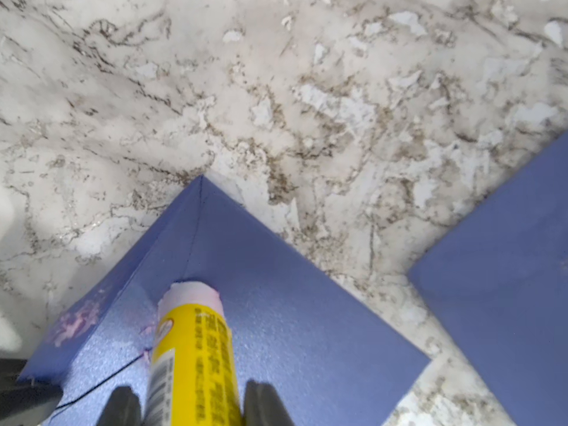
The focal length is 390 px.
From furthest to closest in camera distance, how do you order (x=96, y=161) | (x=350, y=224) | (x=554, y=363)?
(x=554, y=363) > (x=350, y=224) > (x=96, y=161)

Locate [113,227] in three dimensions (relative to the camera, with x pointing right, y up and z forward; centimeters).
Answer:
(-6.5, -0.5, 14.1)

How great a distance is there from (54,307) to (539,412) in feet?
0.63

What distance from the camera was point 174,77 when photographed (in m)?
0.14

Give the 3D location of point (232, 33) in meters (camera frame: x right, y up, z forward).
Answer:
(-0.020, 0.064, 0.145)

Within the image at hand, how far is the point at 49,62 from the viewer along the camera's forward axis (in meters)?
0.13

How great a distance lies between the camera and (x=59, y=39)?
130mm

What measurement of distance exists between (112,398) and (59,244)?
86 mm

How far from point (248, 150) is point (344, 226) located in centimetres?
4.6

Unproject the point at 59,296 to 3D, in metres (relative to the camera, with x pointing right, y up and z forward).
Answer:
(-0.087, -0.031, 0.139)

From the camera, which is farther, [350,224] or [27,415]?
[350,224]

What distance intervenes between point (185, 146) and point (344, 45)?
0.228ft

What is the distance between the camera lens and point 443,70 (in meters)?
0.17

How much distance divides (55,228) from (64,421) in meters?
0.07

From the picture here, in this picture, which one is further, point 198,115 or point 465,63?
point 465,63

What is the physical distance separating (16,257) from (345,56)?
14.6 cm

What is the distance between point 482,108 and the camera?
170 millimetres

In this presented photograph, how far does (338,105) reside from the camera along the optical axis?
157 millimetres

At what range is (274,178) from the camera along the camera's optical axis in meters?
0.15

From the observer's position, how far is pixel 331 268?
16.3 centimetres

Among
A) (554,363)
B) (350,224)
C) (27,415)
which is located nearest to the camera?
(27,415)

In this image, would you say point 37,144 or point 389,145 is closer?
point 37,144

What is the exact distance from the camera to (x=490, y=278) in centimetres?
17.6
